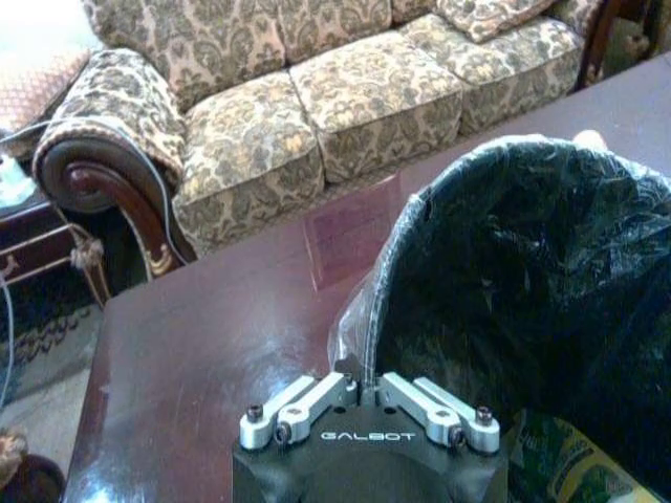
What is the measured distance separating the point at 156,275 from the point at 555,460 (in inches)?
52.02

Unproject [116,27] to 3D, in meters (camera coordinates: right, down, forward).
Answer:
(-0.915, -0.692, 1.382)

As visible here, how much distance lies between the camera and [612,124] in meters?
0.87

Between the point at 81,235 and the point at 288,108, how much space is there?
817mm

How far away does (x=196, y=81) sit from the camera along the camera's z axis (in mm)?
1506

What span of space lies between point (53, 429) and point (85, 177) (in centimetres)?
73.0

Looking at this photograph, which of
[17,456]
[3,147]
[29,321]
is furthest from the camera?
[29,321]

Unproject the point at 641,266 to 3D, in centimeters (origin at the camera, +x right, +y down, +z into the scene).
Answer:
(21.9, 0.7, 24.6)

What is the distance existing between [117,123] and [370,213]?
859 mm

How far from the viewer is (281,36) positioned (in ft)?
5.07

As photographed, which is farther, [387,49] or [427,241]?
[387,49]

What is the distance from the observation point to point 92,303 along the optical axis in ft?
4.86

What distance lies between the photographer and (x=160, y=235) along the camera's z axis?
1.21 metres

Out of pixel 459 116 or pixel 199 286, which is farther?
pixel 459 116

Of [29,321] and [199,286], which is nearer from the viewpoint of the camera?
[199,286]

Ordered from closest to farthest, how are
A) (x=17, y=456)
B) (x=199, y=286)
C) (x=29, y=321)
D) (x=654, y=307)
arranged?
1. (x=654, y=307)
2. (x=199, y=286)
3. (x=17, y=456)
4. (x=29, y=321)

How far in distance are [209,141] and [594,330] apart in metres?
1.28

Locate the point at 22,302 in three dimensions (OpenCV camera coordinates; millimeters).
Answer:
(-1278, 149, 1355)

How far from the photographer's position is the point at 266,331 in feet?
2.22

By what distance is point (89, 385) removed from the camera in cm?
65.5

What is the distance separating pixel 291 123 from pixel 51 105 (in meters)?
0.92

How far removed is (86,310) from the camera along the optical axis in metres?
1.52

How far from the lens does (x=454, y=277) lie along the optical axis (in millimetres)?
289
